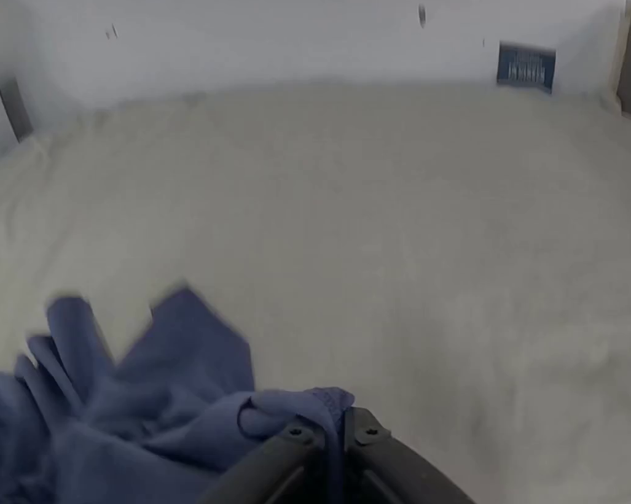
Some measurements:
distance from camera to point (82, 263): 37.3 centimeters.
point (391, 4) depth: 76.4 centimeters.
sensor-to-point (493, 75) distance: 82.5 centimeters.
farther target (point (200, 124), point (281, 92)): Point (281, 92).
point (500, 501) camera distance: 15.9 centimeters.
point (73, 153) camera depth: 69.8 centimeters.
